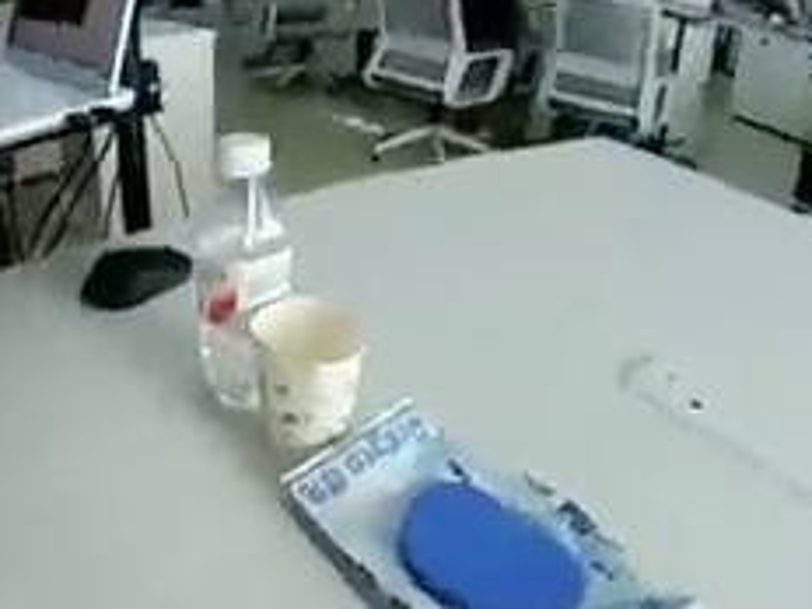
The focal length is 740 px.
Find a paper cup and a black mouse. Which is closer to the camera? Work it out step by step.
Paper cup: at (306, 334), depth ≈ 42.1 cm
Black mouse: at (127, 278), depth ≈ 58.8 cm
Comparison: 42.1 < 58.8
Closer to the camera: paper cup
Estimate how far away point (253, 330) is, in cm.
42.4
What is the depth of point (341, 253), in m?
0.698
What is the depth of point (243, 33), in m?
4.645
